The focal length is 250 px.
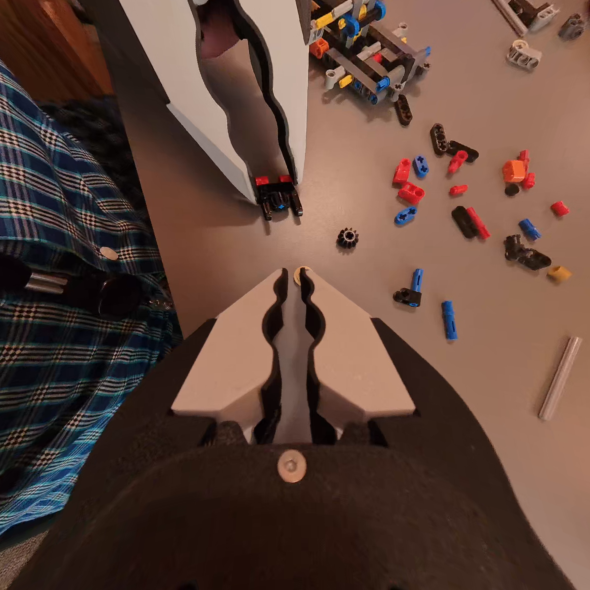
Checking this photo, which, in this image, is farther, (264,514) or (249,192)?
(249,192)

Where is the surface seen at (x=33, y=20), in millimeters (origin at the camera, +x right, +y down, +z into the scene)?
(-413, -432, 390)

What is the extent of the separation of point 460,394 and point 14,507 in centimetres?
26.2

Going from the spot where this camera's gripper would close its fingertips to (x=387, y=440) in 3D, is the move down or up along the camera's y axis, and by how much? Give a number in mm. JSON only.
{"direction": "down", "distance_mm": 49}

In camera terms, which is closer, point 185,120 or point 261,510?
point 261,510

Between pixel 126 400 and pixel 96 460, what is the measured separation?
0.047 feet

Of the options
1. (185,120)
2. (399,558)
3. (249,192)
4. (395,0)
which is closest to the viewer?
(399,558)

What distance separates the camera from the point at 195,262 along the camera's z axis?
0.159 m

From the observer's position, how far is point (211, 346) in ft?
0.268

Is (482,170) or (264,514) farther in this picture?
(482,170)

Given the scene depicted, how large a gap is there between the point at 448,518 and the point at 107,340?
0.184 metres

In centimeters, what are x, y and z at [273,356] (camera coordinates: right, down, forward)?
(-0.7, 1.9, 7.8)

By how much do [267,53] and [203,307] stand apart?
13.4cm

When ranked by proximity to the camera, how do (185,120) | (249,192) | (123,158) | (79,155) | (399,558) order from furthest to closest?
(123,158)
(79,155)
(249,192)
(185,120)
(399,558)

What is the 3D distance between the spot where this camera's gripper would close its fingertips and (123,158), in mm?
250

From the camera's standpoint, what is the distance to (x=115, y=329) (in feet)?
0.527

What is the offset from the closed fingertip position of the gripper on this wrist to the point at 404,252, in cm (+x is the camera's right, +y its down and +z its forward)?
(7.3, -1.3, 1.2)

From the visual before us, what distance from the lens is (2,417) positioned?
11.1cm

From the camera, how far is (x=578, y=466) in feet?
0.466

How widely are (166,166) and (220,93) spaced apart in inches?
2.79

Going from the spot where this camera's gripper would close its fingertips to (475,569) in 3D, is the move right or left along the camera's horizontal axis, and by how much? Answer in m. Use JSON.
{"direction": "right", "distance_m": 0.027}

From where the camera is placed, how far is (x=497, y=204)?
6.83 inches

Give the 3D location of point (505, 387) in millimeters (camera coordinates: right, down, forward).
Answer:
(127, 56, 150)

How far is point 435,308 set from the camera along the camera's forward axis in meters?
0.158

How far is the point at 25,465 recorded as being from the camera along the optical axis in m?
0.129

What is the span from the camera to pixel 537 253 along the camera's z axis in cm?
15.8

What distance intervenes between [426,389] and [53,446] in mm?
193
